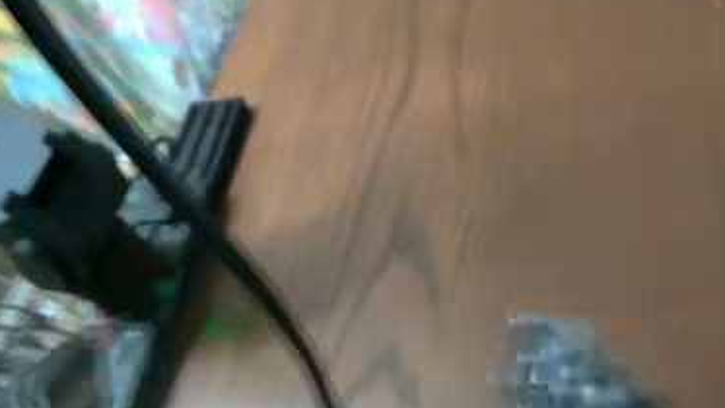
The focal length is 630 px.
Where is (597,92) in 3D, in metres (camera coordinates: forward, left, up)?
(0.481, -0.171, 0.083)

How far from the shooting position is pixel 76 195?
0.40 m

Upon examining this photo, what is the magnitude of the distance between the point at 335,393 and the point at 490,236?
0.482ft

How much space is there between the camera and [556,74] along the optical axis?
505 mm

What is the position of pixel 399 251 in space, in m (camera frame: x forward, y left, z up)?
(0.458, -0.025, -0.033)

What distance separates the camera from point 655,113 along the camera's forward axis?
45.6 cm

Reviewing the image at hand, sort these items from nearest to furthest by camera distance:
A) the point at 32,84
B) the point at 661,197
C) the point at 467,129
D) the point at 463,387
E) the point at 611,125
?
the point at 463,387 → the point at 661,197 → the point at 611,125 → the point at 467,129 → the point at 32,84

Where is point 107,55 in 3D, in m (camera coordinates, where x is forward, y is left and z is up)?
(1.128, 0.479, 0.279)

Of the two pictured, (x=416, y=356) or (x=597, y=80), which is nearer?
(x=416, y=356)

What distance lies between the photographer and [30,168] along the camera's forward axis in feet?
1.22

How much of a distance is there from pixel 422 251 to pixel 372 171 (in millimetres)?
89

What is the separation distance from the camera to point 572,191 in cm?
44.1

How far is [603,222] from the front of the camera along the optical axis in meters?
0.42

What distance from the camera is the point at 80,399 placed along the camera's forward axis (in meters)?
0.08

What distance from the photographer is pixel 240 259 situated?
48.5 cm

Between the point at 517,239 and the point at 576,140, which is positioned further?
the point at 576,140

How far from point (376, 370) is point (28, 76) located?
115.9 cm

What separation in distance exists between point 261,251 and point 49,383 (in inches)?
16.75

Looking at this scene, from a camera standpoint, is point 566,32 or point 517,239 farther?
point 566,32

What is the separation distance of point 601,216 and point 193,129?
361 millimetres

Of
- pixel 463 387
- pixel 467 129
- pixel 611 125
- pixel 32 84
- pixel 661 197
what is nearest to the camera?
pixel 463 387

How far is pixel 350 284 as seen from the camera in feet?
1.49

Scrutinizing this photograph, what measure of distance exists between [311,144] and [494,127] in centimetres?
15.5
